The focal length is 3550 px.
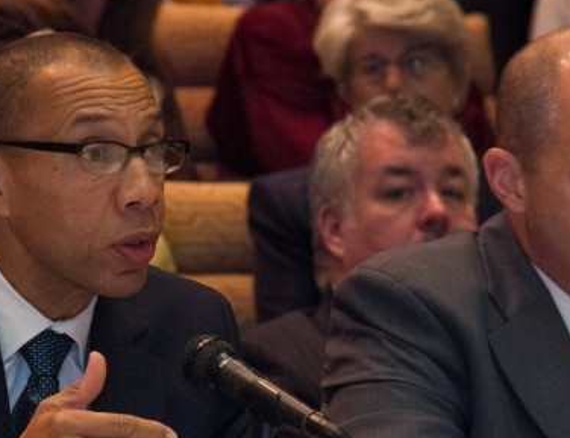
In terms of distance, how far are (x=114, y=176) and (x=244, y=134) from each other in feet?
16.1

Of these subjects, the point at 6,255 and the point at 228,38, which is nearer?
the point at 6,255

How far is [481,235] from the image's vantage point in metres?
5.66

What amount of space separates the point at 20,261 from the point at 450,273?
2.31ft

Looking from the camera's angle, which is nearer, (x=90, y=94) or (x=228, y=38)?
(x=90, y=94)

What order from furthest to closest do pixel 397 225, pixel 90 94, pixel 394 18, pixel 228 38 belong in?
1. pixel 228 38
2. pixel 394 18
3. pixel 397 225
4. pixel 90 94

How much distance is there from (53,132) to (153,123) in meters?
0.17

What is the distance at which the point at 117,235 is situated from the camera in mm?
5021

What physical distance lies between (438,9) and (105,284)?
426 cm

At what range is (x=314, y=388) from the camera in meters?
6.80

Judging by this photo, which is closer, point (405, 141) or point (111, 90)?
point (111, 90)

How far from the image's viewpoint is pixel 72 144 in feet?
16.4

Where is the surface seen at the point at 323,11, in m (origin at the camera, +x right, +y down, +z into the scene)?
(0.11, -0.57, 9.79)

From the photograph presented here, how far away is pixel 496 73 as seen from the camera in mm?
11318

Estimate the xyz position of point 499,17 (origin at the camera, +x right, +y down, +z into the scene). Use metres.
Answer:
(0.71, -0.66, 11.70)

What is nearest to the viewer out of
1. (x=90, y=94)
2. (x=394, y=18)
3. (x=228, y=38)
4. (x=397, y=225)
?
(x=90, y=94)

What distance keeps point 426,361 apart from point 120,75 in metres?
0.62

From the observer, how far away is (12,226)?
202 inches

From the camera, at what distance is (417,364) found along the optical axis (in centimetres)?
521

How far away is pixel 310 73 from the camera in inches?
388

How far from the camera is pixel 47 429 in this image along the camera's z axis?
396 centimetres

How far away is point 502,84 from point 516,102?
0.10 meters

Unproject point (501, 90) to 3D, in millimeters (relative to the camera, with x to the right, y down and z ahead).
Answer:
(343, -204, 5635)
